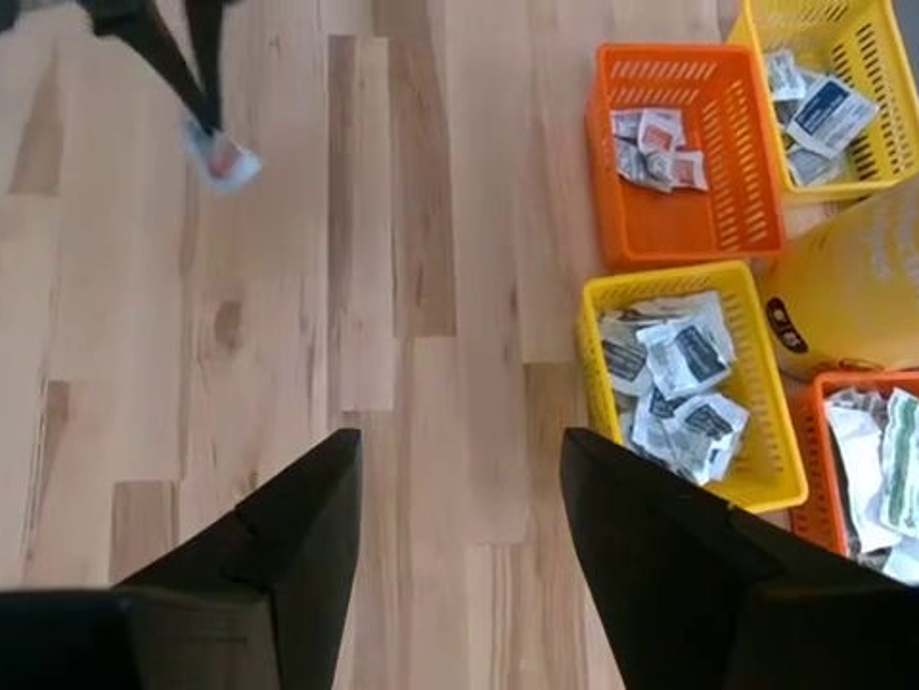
[request] how wide would u say the packet at pixel 835,114 is
[reply] 4.4 centimetres
